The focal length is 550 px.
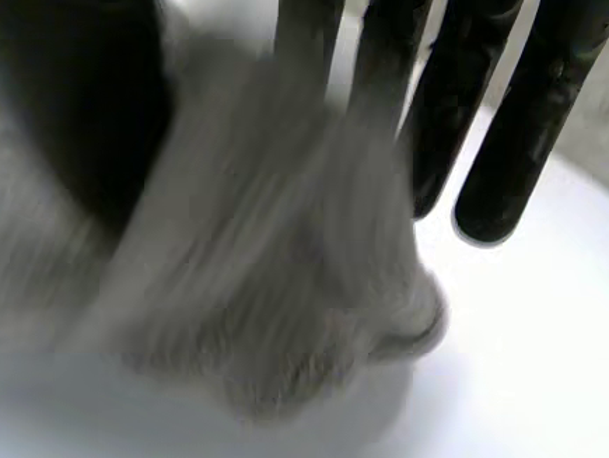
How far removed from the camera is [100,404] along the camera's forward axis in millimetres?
328

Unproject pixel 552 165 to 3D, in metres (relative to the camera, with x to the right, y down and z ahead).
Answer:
(0.292, -0.074, 0.641)

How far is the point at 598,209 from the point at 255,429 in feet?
1.530

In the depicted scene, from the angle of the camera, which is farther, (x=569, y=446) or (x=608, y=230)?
(x=608, y=230)

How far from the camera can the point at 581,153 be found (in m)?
0.651

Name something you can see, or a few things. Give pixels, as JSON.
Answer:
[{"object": "towel", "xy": [280, 271]}]

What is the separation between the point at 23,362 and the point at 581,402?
39.7cm

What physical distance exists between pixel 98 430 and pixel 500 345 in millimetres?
300

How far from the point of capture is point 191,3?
676 mm

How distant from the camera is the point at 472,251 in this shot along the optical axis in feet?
1.633

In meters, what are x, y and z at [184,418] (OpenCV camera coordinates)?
(-0.073, 0.116, 0.337)

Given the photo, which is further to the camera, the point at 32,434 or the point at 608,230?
the point at 608,230

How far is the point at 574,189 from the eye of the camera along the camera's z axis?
61.8 centimetres

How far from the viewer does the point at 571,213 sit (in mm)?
583

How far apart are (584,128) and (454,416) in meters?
0.427

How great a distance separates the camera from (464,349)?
42.3cm

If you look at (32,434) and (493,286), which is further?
(493,286)

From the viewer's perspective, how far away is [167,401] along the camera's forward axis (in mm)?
340
